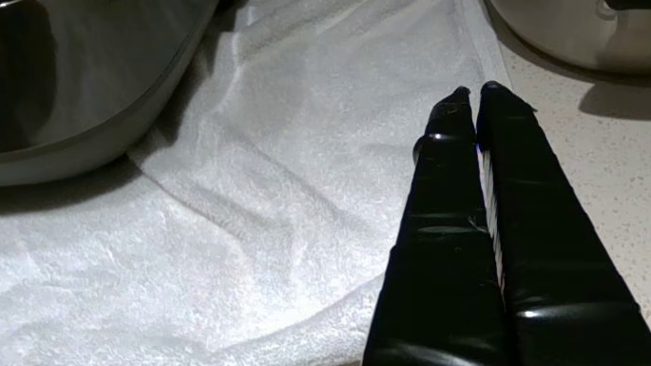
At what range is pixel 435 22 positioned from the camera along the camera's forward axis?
1.720 ft

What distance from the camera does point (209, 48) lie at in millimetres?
508

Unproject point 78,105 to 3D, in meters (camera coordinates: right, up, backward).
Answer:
(-0.138, 0.045, -0.371)

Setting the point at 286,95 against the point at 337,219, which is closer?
the point at 337,219

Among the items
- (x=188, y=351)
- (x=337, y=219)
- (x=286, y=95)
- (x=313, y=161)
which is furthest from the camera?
(x=286, y=95)

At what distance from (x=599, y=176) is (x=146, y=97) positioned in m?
0.304

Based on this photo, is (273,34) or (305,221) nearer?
(305,221)

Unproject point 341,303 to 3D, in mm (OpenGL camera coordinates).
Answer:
(9, -64, -336)

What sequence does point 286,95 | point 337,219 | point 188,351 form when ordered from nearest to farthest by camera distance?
point 188,351 → point 337,219 → point 286,95

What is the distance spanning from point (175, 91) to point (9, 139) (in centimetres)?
13.1

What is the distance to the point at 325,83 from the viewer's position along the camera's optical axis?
0.487 meters

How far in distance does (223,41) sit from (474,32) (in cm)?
21.0

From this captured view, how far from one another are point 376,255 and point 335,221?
0.037 m

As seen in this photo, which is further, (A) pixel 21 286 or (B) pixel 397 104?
(B) pixel 397 104

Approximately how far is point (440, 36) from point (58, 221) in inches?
12.39

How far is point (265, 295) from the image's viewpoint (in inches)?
14.54

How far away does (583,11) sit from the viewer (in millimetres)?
410

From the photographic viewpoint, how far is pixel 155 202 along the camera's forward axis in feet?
1.391

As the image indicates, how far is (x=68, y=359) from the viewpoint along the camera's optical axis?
36.2 centimetres

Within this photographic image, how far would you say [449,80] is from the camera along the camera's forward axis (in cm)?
46.4

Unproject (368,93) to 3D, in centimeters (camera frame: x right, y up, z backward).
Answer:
(3.3, 6.9, -47.1)

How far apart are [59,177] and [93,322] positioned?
9.8 cm

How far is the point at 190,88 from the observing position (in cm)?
47.8
